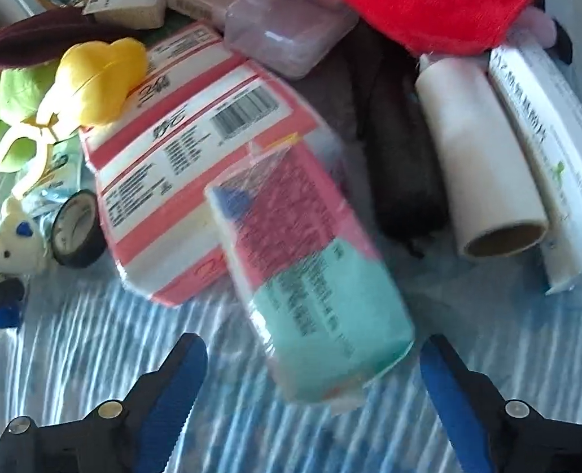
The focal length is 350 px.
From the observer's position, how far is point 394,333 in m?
0.090

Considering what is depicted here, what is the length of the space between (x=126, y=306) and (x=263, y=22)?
186 millimetres

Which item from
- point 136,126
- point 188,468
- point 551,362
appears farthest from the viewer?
point 136,126

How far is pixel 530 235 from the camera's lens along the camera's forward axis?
0.439 feet

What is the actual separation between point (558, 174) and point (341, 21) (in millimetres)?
144

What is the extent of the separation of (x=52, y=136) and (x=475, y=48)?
25.9cm

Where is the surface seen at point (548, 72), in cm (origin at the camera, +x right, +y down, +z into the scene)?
(11.0, -7.2, 10.7)

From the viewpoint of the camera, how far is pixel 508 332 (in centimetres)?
13.7

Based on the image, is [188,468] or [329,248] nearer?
[329,248]

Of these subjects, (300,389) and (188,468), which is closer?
(300,389)

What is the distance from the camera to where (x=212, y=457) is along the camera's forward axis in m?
0.149

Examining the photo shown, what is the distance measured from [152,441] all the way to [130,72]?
18.8 centimetres

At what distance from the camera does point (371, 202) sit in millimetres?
181

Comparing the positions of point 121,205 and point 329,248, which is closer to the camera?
point 329,248

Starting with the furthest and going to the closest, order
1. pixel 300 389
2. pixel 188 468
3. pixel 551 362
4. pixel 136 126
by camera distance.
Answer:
pixel 136 126 → pixel 188 468 → pixel 551 362 → pixel 300 389

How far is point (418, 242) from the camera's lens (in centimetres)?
16.6

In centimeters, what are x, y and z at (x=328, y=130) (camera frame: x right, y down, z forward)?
(1.6, -4.6, 14.7)

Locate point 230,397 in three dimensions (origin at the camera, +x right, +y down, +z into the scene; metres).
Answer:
(-0.031, 0.080, 0.159)

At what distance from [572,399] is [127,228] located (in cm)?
22.9

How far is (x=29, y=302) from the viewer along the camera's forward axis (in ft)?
0.731

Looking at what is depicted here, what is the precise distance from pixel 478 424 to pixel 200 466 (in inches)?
5.76

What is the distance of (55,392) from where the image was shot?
18.6 centimetres

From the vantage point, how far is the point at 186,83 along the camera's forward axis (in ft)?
0.598
